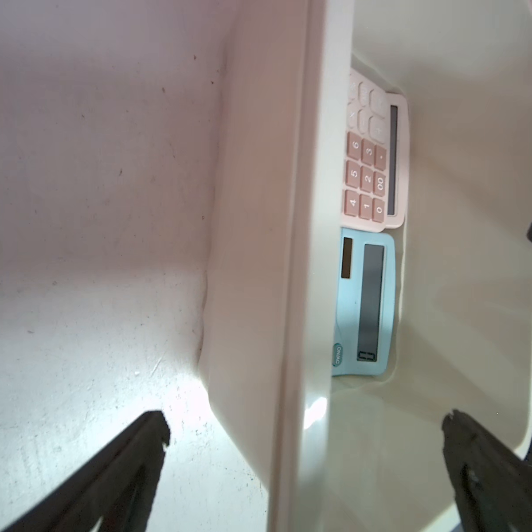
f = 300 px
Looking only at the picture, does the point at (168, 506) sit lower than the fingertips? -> Yes
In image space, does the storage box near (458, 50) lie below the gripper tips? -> No
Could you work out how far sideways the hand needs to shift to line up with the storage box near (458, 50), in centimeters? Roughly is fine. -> Right: 12 centimeters
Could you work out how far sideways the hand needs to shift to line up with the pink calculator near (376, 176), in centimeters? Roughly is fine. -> Right: 6 centimeters
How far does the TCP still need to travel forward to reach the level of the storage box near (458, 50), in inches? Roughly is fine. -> Approx. 8 inches
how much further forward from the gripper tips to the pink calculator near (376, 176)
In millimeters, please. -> Approx. 192 millimeters
